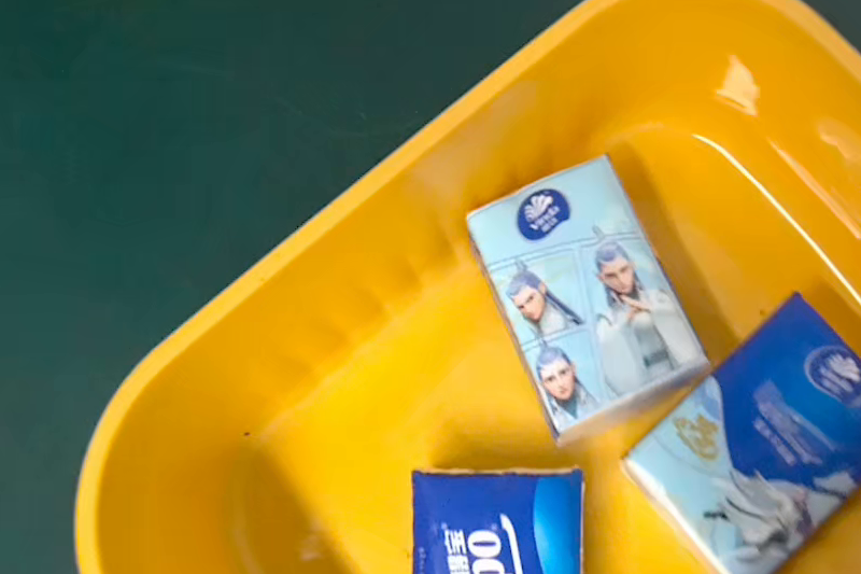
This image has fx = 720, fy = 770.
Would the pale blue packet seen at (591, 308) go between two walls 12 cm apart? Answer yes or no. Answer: Yes
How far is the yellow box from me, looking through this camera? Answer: 25.6 cm
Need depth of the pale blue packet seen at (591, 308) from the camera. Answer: 23.5 cm
